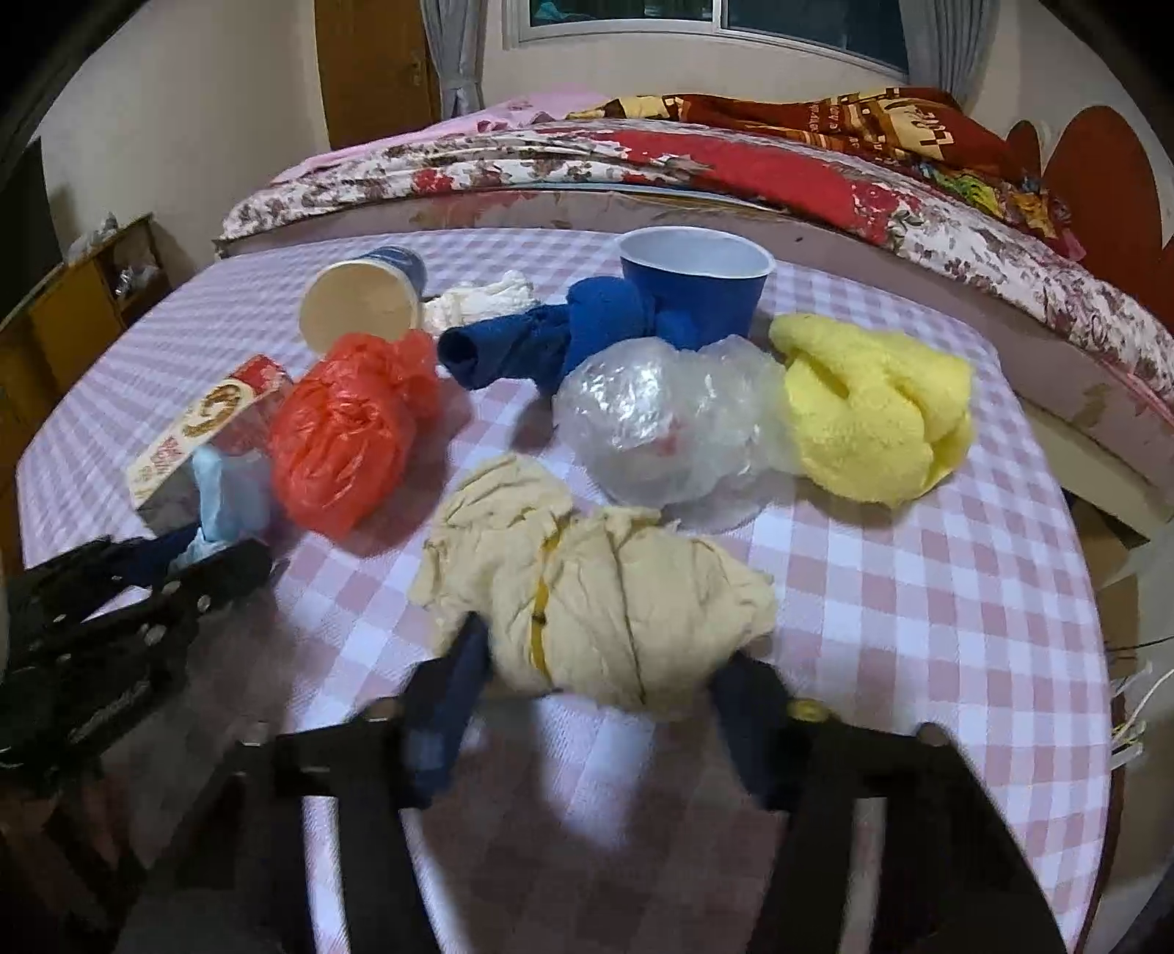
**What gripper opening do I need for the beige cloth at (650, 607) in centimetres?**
approx. 4.9cm

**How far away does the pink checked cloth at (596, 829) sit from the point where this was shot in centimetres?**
approx. 9.5cm

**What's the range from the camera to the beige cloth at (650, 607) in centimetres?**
approx. 9.7cm

